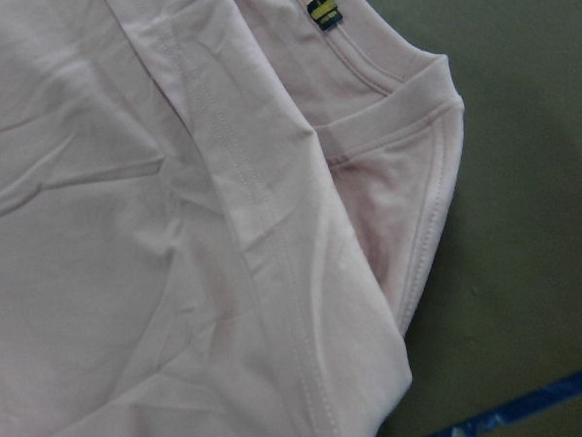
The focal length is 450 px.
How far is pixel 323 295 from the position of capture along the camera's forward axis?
201mm

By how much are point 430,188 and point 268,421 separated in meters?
0.14

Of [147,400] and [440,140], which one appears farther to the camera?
[147,400]

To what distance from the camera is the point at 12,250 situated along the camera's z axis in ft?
0.80

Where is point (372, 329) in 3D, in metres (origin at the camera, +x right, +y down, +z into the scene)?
(0.036, 0.049, 0.197)

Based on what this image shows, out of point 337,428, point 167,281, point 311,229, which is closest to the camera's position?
point 337,428

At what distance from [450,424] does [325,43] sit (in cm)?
19.4

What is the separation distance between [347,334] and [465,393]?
7.1cm

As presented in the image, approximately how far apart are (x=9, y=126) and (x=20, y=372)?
13.5 centimetres

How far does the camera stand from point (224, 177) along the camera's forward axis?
0.23 meters

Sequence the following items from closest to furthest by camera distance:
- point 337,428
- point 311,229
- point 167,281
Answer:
point 337,428
point 311,229
point 167,281

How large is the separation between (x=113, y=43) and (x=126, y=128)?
45mm

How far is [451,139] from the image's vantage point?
0.21 meters

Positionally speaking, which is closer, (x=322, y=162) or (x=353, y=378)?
(x=353, y=378)

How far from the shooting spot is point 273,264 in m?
0.21

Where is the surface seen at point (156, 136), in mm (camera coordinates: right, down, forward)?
(-69, -42, 233)

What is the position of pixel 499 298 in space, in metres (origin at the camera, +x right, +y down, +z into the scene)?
(0.098, 0.038, 0.213)

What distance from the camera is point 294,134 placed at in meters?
0.22

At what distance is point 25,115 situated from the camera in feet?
0.79

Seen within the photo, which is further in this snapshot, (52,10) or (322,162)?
(52,10)

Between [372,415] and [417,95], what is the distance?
5.72 inches

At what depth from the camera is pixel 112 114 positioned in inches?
9.28

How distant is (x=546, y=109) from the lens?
8.18 inches
